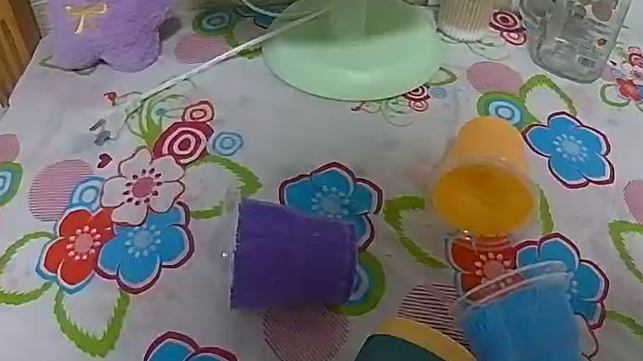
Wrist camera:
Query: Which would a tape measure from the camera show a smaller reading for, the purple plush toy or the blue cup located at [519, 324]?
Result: the blue cup
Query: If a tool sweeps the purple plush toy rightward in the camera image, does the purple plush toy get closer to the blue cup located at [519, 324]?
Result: yes
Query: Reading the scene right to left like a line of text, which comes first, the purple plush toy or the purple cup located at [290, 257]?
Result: the purple cup
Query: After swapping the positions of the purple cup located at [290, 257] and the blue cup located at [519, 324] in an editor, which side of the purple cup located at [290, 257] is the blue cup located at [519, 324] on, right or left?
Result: left
